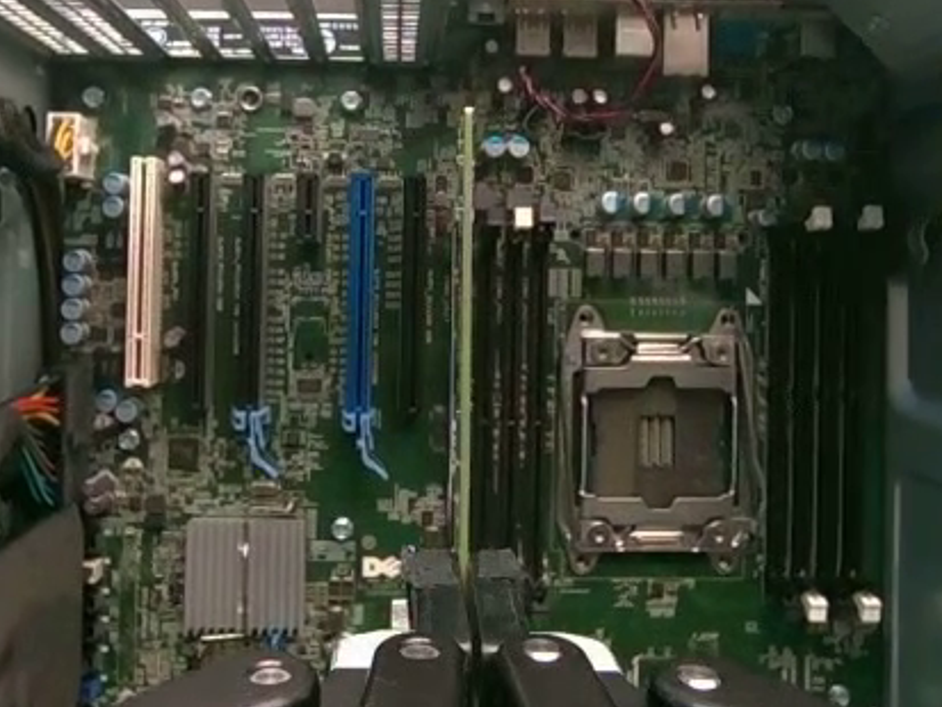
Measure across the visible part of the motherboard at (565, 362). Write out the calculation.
Real size ≈ 30.4 cm
Opposite edges: (95, 359), (875, 364)
Size in the image = √((875 - 95)² + (364 - 359)²) = 780 px
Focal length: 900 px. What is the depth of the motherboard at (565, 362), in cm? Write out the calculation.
Depth = focal length × real size / size in the image = 900 × 30.4 / 780 = 35.1 cm
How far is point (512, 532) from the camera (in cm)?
34.4
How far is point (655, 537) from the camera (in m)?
0.344
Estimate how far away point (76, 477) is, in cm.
33.1
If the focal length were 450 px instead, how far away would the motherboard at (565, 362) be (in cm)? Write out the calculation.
Depth = focal length × real size / size in the image = 450 × 30.4 / 780 = 17.5 cm
